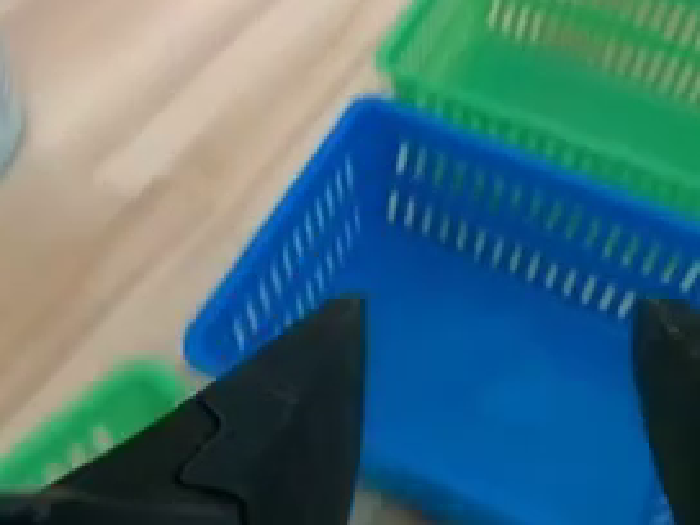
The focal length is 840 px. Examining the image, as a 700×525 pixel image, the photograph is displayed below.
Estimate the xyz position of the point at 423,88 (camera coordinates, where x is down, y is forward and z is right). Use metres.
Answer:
(-0.061, 0.287, 0.026)

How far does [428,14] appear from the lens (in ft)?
1.052

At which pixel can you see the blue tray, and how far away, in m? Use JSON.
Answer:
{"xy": [497, 289], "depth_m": 0.304}

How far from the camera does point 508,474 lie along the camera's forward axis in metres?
0.266

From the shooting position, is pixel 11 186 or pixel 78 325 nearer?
pixel 78 325

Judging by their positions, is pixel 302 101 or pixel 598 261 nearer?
pixel 598 261

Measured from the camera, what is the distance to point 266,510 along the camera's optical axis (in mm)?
68

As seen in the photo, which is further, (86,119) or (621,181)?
(86,119)

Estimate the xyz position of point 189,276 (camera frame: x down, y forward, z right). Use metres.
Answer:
(0.004, 0.307, -0.057)

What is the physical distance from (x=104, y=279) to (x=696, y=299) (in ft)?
0.673

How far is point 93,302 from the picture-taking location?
30.0cm

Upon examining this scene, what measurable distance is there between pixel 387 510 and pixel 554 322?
9.0 cm

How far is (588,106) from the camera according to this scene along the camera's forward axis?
0.361 m

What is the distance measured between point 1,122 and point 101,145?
0.125ft

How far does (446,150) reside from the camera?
278 mm

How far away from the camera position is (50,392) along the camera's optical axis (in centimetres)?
28.1

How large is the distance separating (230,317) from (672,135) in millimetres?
222

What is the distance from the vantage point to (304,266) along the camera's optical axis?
0.275 meters
